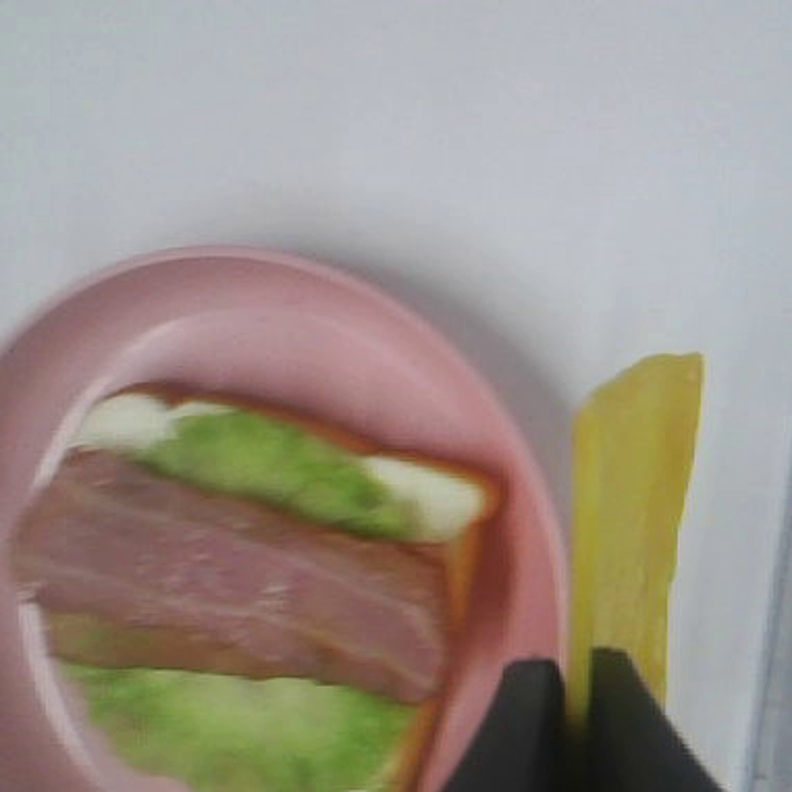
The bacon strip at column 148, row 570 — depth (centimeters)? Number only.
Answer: 30.1
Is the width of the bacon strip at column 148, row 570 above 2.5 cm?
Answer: yes
